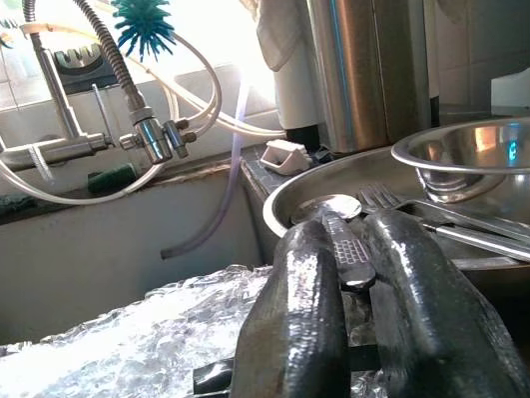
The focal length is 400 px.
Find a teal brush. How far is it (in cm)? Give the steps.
Location: (143, 22)
Edges: (122, 31), (168, 23)
Size in pixels = √((168 − 122)² + (31 − 23)²) = 47 px
Actual size ≈ 4.3 cm
Depth = focal length × actual size ÷ size in pixels = 400 × 4.3 ÷ 47 = 36.6 cm
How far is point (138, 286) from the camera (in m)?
0.563
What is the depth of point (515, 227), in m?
0.151
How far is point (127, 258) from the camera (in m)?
0.549
